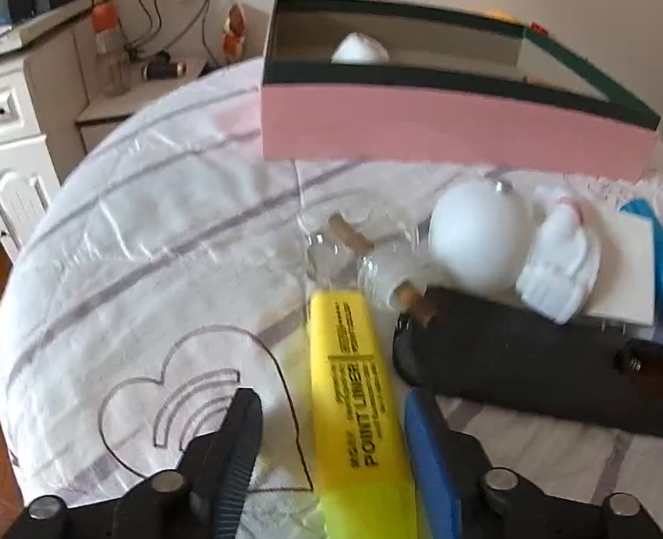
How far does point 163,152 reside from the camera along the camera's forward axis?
0.23 m

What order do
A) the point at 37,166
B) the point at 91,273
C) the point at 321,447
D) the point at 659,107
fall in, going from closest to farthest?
the point at 321,447 < the point at 91,273 < the point at 37,166 < the point at 659,107

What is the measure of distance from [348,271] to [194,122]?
0.16 meters

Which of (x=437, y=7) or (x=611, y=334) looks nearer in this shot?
(x=611, y=334)

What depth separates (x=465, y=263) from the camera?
0.482 ft

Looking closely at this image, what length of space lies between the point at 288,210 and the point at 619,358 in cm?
15.6

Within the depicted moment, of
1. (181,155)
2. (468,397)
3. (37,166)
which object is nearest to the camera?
(468,397)

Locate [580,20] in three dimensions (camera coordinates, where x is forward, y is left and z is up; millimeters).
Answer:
(1127, -873, 889)

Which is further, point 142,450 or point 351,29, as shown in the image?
point 351,29

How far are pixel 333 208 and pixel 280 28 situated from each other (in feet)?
0.87

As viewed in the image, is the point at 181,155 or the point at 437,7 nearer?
the point at 181,155

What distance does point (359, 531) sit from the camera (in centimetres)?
9.1

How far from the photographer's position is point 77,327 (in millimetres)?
141

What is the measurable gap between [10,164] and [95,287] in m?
0.96

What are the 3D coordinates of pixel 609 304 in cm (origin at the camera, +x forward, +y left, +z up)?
(14.8, -11.4, -1.3)

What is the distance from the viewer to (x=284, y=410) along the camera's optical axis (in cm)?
12.6

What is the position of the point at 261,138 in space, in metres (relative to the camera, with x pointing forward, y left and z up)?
(0.247, 0.042, 0.079)

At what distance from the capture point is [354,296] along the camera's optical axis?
0.489ft

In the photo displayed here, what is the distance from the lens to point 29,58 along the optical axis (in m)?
0.65

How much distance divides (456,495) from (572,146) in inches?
9.79

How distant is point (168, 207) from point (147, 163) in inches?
1.94

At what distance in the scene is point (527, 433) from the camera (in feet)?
0.40

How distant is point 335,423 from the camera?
11.1cm
